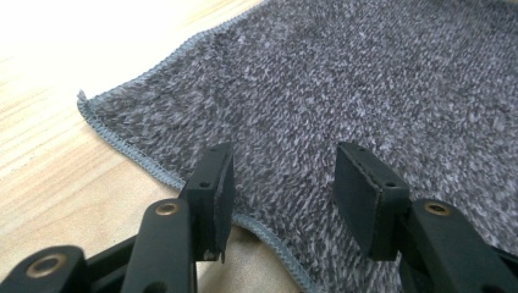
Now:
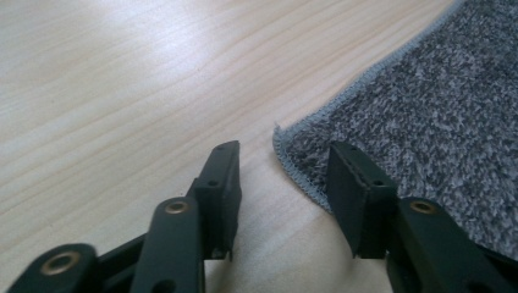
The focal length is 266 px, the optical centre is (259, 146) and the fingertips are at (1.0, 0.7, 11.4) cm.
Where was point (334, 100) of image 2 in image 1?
[155, 66]
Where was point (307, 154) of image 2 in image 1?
[117, 113]
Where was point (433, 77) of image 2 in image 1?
[252, 41]
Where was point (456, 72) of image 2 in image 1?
[273, 36]
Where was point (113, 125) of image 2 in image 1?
out of view
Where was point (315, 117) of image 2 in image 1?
[132, 82]
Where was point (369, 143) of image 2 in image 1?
[179, 98]
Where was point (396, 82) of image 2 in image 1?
[213, 45]
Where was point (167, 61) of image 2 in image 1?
out of view
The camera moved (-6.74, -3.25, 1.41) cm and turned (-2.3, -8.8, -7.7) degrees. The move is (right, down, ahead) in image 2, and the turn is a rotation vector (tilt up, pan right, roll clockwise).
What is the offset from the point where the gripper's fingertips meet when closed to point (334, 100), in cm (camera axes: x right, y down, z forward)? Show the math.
Same point in image 1: (155, 66)
Lens distortion: small
With the camera's turn undone = (155, 66) rotated by (2.3, 8.8, 7.7) degrees = (210, 48)
Parallax in x = 210 − 334 = -124 px
Pixels from centre = 210 − 259 = -49 px
Depth = (focal length × move right − pixels from centre × move ahead) ÷ parallax = (266 × (-6.74) − (-49) × 1.41) ÷ (-124) = (-1792.84 − (-69.09)) ÷ (-124) = -1723.75 ÷ (-124) = 13.9 cm
Right of the camera = (x − centre x) × depth ÷ focal length = (334 − 259) × 13.9 ÷ 266 = 3.9 cm
Down from the camera = (y − centre y) × depth ÷ focal length = (100 − 146) × 13.9 ÷ 266 = -2.4 cm
Offset = (right, down, depth) − fingertips = (3.9, -2.4, 13.9) − (1.0, 0.7, 11.4) = (2.9, -3.1, 2.5) cm
Would the fingertips close on that exact spot? no
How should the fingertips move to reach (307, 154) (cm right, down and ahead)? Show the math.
Same point in image 1: (117, 113)
Lens distortion: small
With the camera's turn undone = (117, 113) rotated by (2.3, 8.8, 7.7) degrees = (171, 90)
Parallax in x = 171 − 307 = -136 px
Pixels from centre = 171 − 259 = -88 px
Depth = (focal length × move right − pixels from centre × move ahead) ÷ parallax = (266 × (-6.74) − (-88) × 1.41) ÷ (-136) = (-1792.84 − (-124.08)) ÷ (-136) = -1668.76 ÷ (-136) = 12.3 cm
Right of the camera = (x − centre x) × depth ÷ focal length = (307 − 259) × 12.3 ÷ 266 = 2.2 cm
Down from the camera = (y − centre y) × depth ÷ focal length = (154 − 146) × 12.3 ÷ 266 = 0.4 cm
Offset = (right, down, depth) − fingertips = (2.2, 0.4, 12.3) − (1.0, 0.7, 11.4) = (1.2, -0.3, 0.9) cm
Would the fingertips close on that exact spot? maybe
